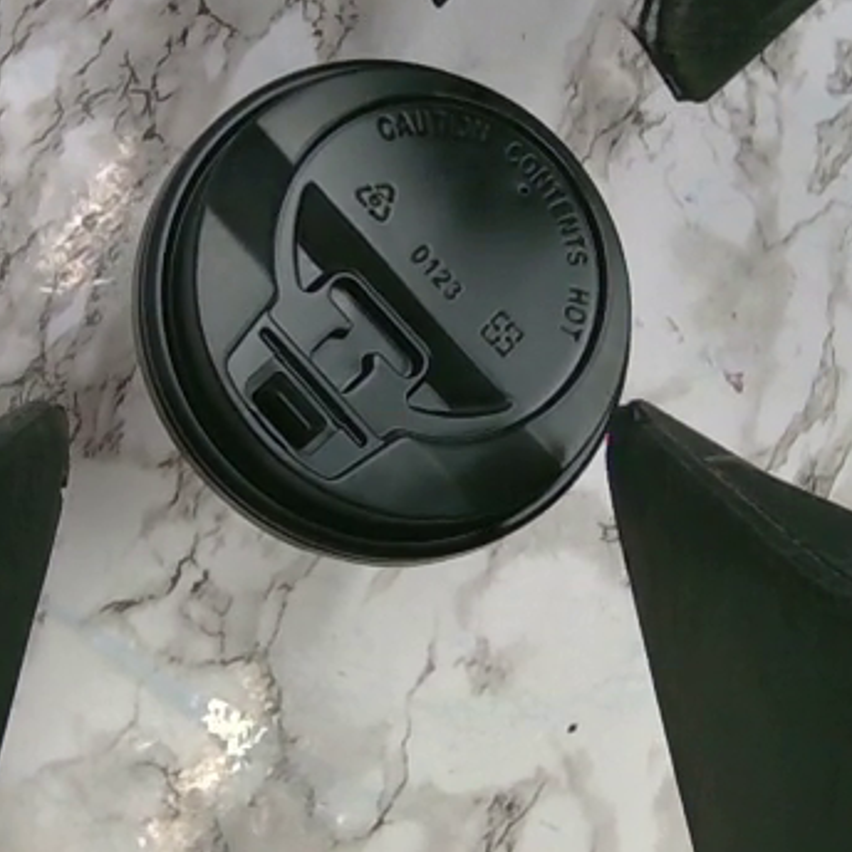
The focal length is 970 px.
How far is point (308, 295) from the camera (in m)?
0.15
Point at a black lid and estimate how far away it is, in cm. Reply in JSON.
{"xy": [385, 293], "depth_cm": 16.0}
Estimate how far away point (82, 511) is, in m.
0.26
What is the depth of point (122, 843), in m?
0.25
